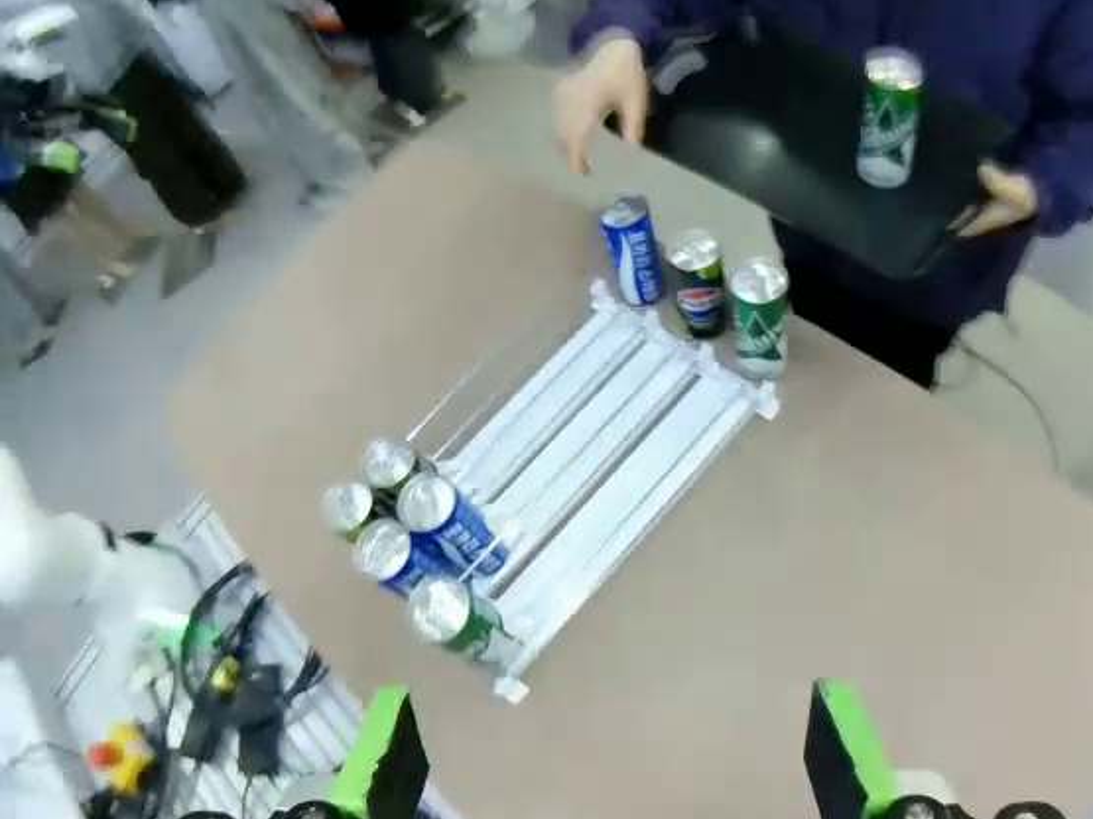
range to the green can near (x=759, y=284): 604 mm.
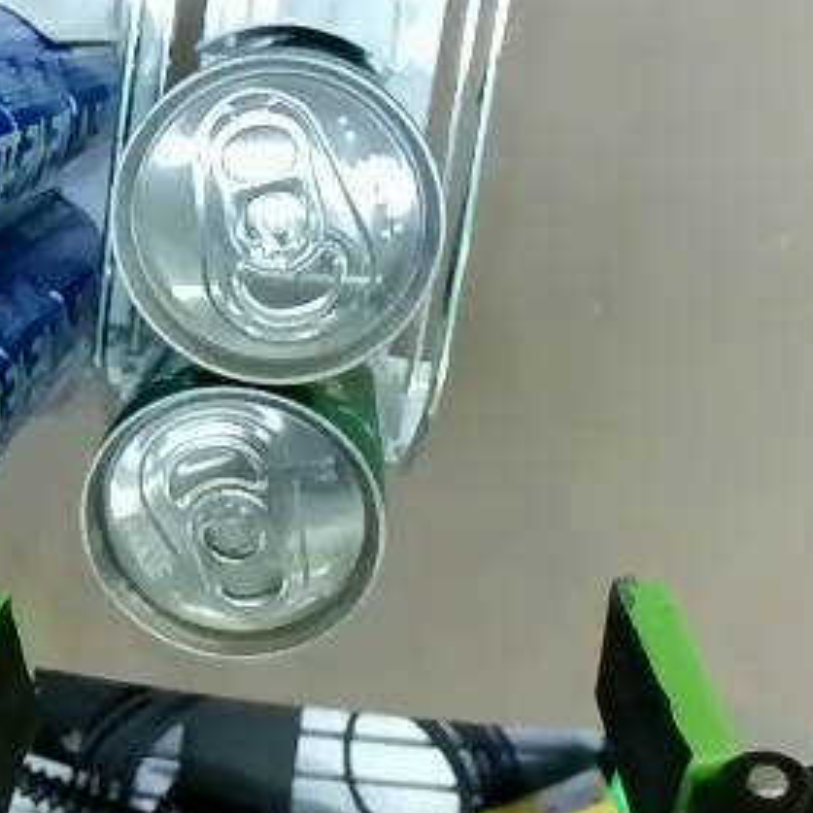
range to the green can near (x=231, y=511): 173 mm.
